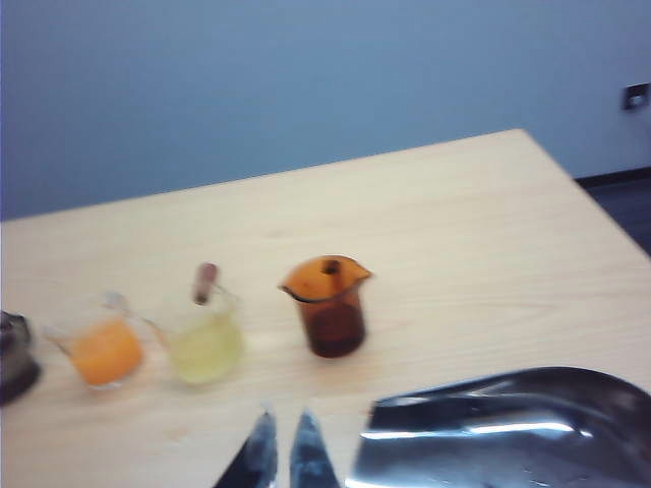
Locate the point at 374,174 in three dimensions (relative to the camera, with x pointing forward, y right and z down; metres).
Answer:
(0.647, 0.061, -0.096)

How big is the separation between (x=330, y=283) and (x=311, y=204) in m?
0.238

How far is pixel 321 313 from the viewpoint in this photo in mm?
335

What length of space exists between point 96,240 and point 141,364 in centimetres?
30.4

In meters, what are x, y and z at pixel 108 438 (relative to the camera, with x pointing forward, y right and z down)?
(0.336, -0.161, 0.142)

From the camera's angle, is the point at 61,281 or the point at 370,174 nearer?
the point at 61,281

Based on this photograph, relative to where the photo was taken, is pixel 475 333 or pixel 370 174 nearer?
pixel 475 333

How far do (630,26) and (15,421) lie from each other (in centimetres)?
203.3

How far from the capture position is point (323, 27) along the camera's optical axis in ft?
5.197

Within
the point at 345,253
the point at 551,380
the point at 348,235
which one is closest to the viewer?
the point at 551,380

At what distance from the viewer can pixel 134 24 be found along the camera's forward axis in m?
1.557

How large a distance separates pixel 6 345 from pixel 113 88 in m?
1.534

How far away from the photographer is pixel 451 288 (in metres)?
0.408

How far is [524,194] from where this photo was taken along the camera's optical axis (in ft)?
1.706

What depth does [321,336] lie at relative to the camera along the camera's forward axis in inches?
13.80

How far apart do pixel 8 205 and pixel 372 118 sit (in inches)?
61.95

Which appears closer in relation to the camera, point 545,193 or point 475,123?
point 545,193

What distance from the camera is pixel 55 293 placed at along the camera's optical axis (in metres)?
0.532

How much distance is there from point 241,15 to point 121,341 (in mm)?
1444

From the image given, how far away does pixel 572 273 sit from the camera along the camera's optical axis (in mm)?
394

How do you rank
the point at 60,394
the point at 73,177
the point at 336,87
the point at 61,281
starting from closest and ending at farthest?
the point at 60,394
the point at 61,281
the point at 336,87
the point at 73,177

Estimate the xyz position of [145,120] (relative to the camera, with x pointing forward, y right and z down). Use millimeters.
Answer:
(1738, -694, -457)

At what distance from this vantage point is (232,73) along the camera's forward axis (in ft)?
5.416
